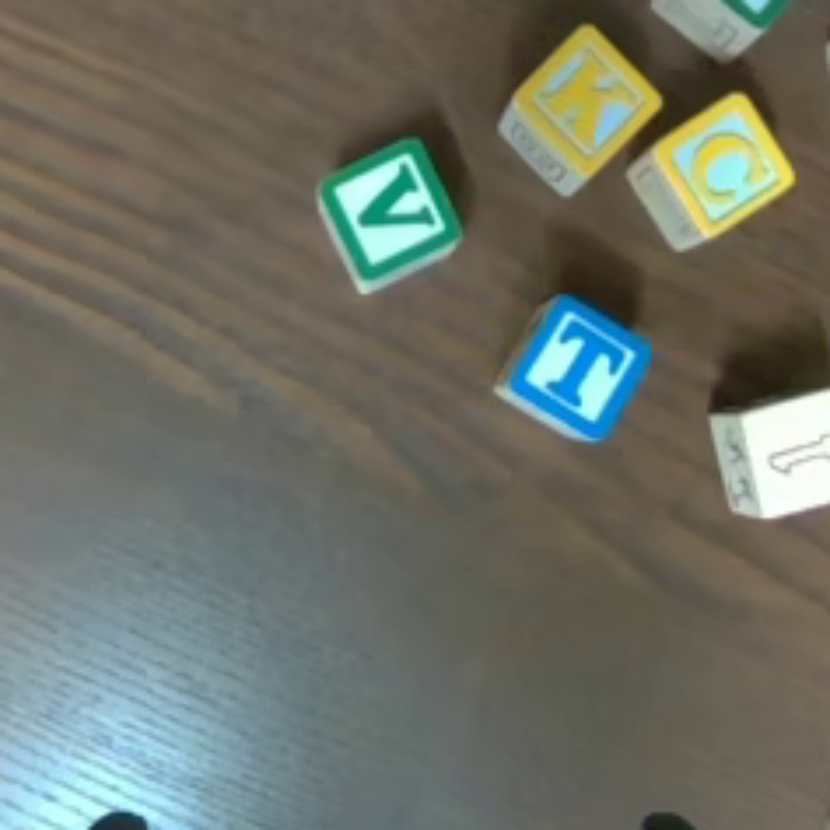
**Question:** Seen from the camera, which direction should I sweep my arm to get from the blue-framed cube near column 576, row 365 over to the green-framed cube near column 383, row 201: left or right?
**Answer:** left

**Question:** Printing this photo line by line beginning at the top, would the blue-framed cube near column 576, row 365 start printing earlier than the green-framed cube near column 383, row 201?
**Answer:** no

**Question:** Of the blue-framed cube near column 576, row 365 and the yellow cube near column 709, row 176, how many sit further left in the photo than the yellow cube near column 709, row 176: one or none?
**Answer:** one

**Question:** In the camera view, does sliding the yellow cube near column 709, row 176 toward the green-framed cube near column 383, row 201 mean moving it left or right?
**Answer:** left

